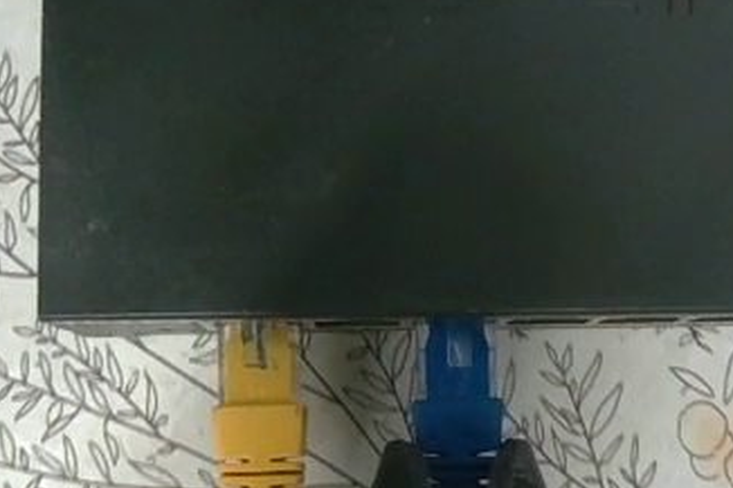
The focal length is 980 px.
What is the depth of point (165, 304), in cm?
13.2
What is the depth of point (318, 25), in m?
0.136
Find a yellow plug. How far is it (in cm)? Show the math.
Pixel: (257, 414)
Opposite edges: (219, 470), (302, 470)
Size in pixels = 302 - 219 = 83 px
True size ≈ 1.2 cm
Depth = focal length · true size / size in pixels = 980 · 1.2 / 83 = 14.2 cm
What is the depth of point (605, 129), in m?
0.141
